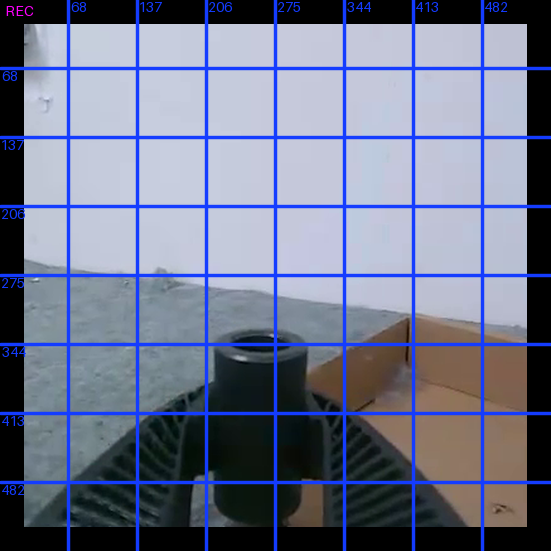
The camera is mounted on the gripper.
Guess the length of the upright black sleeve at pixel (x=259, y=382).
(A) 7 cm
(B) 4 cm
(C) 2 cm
(B) 4 cm
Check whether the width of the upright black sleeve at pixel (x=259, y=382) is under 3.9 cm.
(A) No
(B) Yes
(B) Yes
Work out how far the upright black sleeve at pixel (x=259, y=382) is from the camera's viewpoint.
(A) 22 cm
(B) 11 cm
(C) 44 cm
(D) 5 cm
(B) 11 cm
